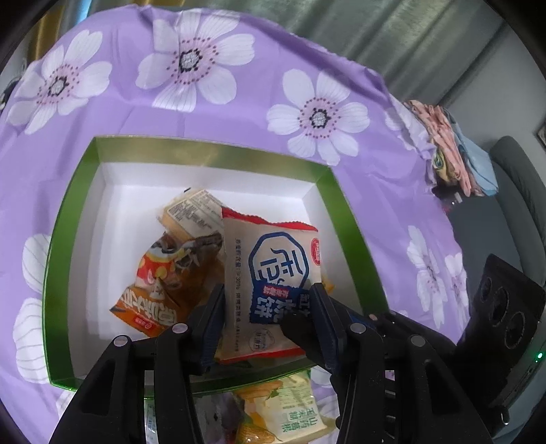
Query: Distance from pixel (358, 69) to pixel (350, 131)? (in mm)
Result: 153
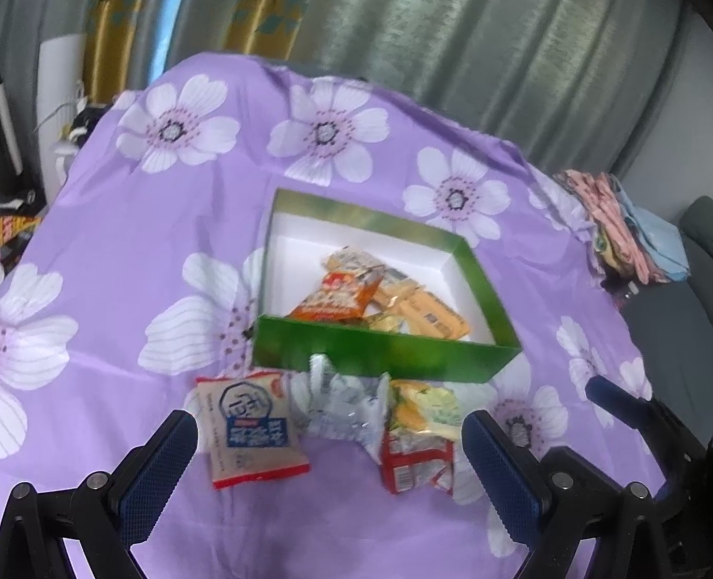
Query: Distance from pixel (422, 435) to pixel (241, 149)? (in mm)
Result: 552
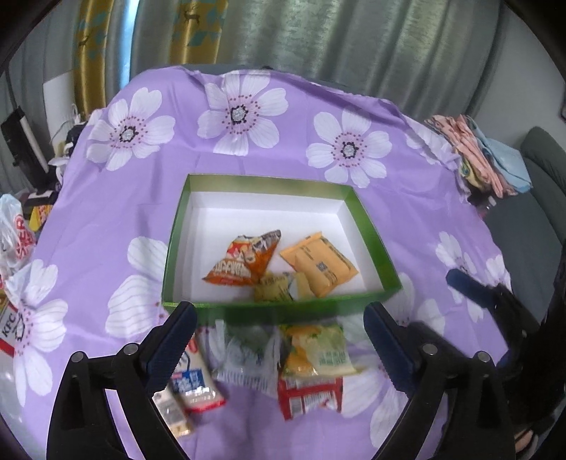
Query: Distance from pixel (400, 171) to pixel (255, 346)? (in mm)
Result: 574
